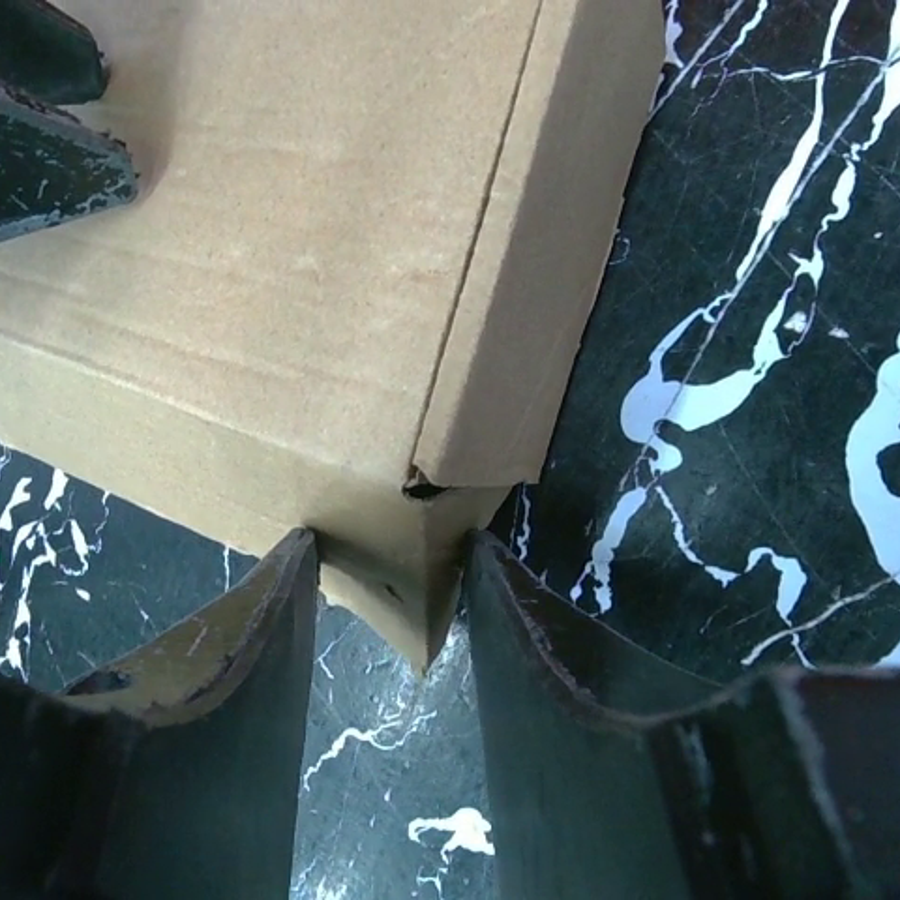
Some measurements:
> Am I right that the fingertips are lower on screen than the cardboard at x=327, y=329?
Yes.
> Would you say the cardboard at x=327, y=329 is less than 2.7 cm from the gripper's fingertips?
No.
